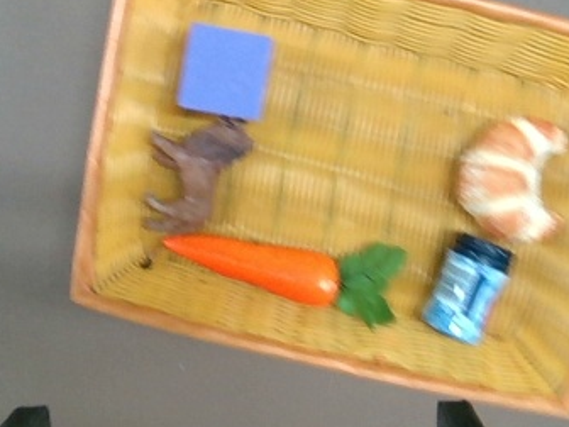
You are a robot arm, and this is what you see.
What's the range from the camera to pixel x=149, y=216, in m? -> About 0.533m
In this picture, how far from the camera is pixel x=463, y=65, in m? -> About 0.522m
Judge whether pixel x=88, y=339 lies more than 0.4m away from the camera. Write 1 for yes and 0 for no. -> 1
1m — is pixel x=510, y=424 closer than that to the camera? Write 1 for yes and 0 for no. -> 1
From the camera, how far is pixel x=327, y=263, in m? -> About 0.524m
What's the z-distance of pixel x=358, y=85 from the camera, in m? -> About 0.526m
